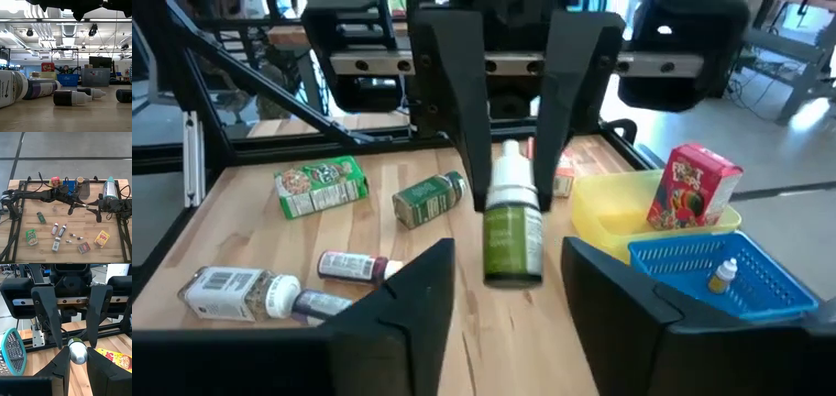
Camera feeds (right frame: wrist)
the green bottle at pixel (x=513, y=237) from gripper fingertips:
0.5 in.
